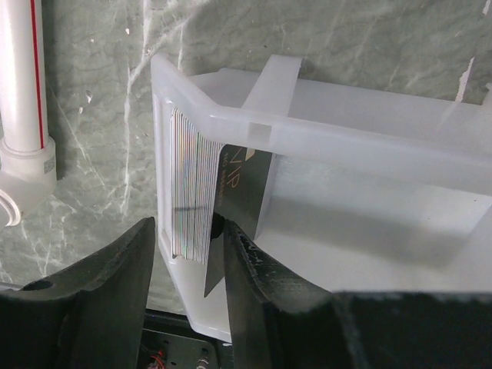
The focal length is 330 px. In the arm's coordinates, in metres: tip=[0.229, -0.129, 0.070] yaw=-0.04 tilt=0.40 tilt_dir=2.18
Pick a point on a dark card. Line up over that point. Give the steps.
Dark card: at (246, 184)
Spot straight below the gripper: (191, 219)
Offset right in the picture ≈ 0.023 m
Offset up in the picture ≈ 0.011 m
Picture right, in the arm's axes = (cos(yaw), sin(yaw)) = (cos(-0.04), sin(-0.04)) = (0.999, -0.040)
Picture up, in the arm's axes = (-sin(yaw), cos(yaw)) = (0.040, 0.999)
Move = offset right × picture right + offset up × picture up = 0.023 × (0.999, -0.040) + 0.011 × (0.040, 0.999) = (0.023, 0.010) m
New position = tip + move = (0.229, -0.129) + (0.023, 0.010) = (0.252, -0.119) m
Length of the move = √(0.023² + 0.010²) = 0.025 m
Lined up before the move (within 0.02 m)? 0.025 ≥ 0.02, so no
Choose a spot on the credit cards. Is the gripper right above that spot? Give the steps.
Credit cards: at (194, 184)
Spot straight below the gripper: (191, 219)
Offset right in the picture ≈ 0.002 m
Offset up in the picture ≈ 0.020 m
Picture right, in the arm's axes = (cos(yaw), sin(yaw)) = (cos(-0.04), sin(-0.04)) = (0.999, -0.040)
Picture up, in the arm's axes = (-sin(yaw), cos(yaw)) = (0.040, 0.999)
Move = offset right × picture right + offset up × picture up = 0.002 × (0.999, -0.040) + 0.020 × (0.040, 0.999) = (0.003, 0.020) m
New position = tip + move = (0.229, -0.129) + (0.003, 0.020) = (0.232, -0.109) m
Length of the move = √(0.003² + 0.020²) = 0.02022 m
Lined up (within 0.02 m)? 0.02022 ≥ 0.02, so no
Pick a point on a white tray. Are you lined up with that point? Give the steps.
White tray: at (377, 138)
Spot straight below the gripper: (191, 219)
Offset right in the picture ≈ 0.061 m
Offset up in the picture ≈ 0.058 m
Picture right, in the arm's axes = (cos(yaw), sin(yaw)) = (cos(-0.04), sin(-0.04)) = (0.999, -0.040)
Picture up, in the arm's axes = (-sin(yaw), cos(yaw)) = (0.040, 0.999)
Move = offset right × picture right + offset up × picture up = 0.061 × (0.999, -0.040) + 0.058 × (0.040, 0.999) = (0.063, 0.056) m
New position = tip + move = (0.229, -0.129) + (0.063, 0.056) = (0.292, -0.073) m
Length of the move = √(0.063² + 0.056²) = 0.084 m
Lined up (within 0.02 m)? 0.084 ≥ 0.02, so no
